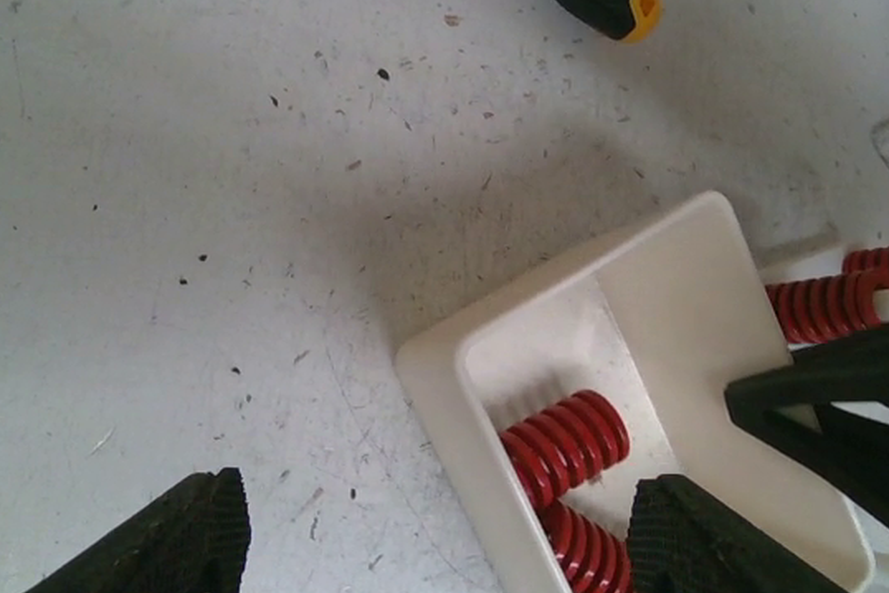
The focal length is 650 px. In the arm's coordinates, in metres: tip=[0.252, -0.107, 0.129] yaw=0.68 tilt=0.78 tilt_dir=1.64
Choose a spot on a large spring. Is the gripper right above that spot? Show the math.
Large spring: pixel (594, 559)
Going straight down, the gripper lands at: (257, 450)
Gap right in the image ≈ 0.106 m
Gap up in the image ≈ -0.039 m
Image right, in the arm's axes = (cos(yaw), sin(yaw)) = (cos(0.68), sin(0.68)) = (0.778, 0.629)
Image up, in the arm's axes = (-sin(yaw), cos(yaw)) = (-0.629, 0.778)
Move = gap right · image right + gap up · image up = 0.106 · (0.778, 0.629) + (-0.039) · (-0.629, 0.778) = (0.107, 0.036) m
Goal = tip + move = (0.252, -0.107) + (0.107, 0.036) = (0.359, -0.071) m
Length of the move = √(0.107² + 0.036²) = 0.113 m
Lined up (within 0.02 m)? 0.113 ≥ 0.02, so no
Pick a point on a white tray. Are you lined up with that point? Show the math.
White tray: pixel (653, 314)
Going straight down, the gripper lands at: (257, 450)
Gap right in the image ≈ 0.148 m
Gap up in the image ≈ 0.048 m
Image right, in the arm's axes = (cos(yaw), sin(yaw)) = (cos(0.68), sin(0.68)) = (0.778, 0.629)
Image up, in the arm's axes = (-sin(yaw), cos(yaw)) = (-0.629, 0.778)
Move = gap right · image right + gap up · image up = 0.148 · (0.778, 0.629) + 0.048 · (-0.629, 0.778) = (0.085, 0.130) m
Goal = tip + move = (0.252, -0.107) + (0.085, 0.130) = (0.337, 0.023) m
Length of the move = √(0.085² + 0.130²) = 0.155 m
Lined up (within 0.02 m)? 0.155 ≥ 0.02, so no
